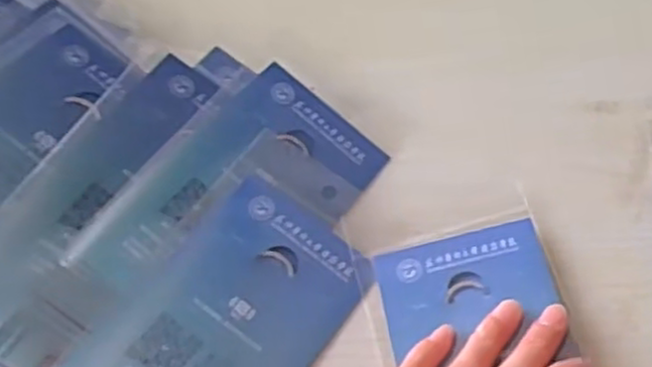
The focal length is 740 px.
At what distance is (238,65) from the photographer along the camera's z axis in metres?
0.406

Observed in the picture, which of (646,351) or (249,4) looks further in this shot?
(249,4)

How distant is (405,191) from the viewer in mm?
383

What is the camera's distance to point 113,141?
37.6 cm

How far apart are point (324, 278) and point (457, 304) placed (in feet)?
0.214

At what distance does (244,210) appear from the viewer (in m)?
0.368

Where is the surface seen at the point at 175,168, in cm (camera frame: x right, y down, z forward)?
(-7.0, -0.8, 37.2)

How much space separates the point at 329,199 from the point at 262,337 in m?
0.074

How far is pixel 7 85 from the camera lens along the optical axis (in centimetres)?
39.0

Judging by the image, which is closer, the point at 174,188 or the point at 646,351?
the point at 646,351

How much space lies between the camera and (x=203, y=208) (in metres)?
0.367

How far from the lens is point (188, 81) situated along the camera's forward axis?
393 mm

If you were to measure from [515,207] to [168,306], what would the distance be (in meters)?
0.170

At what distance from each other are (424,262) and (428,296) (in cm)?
1.7

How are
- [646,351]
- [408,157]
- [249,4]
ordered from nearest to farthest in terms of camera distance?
[646,351]
[408,157]
[249,4]

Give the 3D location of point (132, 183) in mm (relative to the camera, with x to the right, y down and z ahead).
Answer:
(-88, 0, 367)

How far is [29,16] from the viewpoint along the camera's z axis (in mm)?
415

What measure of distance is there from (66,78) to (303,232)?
14.0 cm

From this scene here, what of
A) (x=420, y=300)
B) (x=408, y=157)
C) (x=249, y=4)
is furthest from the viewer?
(x=249, y=4)

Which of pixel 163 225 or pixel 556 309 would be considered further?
pixel 163 225

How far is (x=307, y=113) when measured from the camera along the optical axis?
1.295 ft

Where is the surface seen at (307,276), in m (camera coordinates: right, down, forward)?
(-0.007, 0.044, 0.359)

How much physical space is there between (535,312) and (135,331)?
0.178m
